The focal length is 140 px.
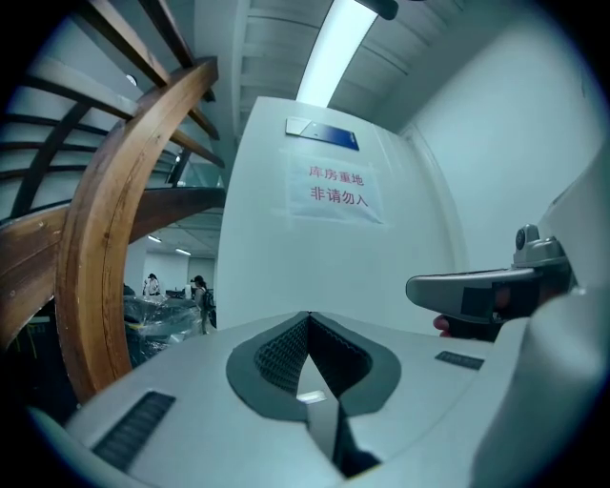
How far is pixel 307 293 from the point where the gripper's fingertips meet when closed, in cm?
20.8

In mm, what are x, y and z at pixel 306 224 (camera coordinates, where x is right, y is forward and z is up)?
(0, 348, 44)

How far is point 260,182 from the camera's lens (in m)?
0.345

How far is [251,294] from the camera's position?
280 millimetres

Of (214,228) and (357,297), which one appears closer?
(357,297)

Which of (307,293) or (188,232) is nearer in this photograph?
(307,293)

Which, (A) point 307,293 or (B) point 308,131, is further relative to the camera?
(B) point 308,131

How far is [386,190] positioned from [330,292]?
0.404 m

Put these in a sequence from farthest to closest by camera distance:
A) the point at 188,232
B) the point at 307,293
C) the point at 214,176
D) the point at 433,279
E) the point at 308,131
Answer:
the point at 188,232
the point at 214,176
the point at 308,131
the point at 307,293
the point at 433,279

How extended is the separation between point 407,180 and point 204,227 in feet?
12.031

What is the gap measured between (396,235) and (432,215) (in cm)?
29.6

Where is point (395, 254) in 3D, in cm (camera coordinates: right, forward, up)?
(27.1, 40.0, -3.5)

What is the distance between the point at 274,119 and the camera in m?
0.417

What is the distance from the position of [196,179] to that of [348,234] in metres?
2.993

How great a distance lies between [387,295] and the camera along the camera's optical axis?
1.178ft

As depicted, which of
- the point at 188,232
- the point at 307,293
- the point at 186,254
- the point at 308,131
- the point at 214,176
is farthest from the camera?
the point at 186,254

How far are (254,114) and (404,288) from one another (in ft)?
2.554

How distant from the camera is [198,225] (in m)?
2.789

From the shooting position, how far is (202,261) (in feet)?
12.273

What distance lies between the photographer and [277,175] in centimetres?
36.1

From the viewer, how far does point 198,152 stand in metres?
0.689

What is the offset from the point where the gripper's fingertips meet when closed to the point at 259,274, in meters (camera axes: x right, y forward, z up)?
(-0.108, 0.184, -0.016)

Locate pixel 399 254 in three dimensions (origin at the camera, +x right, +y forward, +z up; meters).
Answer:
(0.292, 0.404, -0.039)

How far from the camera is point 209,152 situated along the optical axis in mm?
817

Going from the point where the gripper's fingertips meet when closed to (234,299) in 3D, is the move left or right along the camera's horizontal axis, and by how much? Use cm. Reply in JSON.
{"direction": "left", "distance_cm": 15.6}

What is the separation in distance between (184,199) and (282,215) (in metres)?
0.853

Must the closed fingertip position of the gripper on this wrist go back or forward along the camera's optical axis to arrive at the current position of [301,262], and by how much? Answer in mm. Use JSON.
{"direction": "forward", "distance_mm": 213}
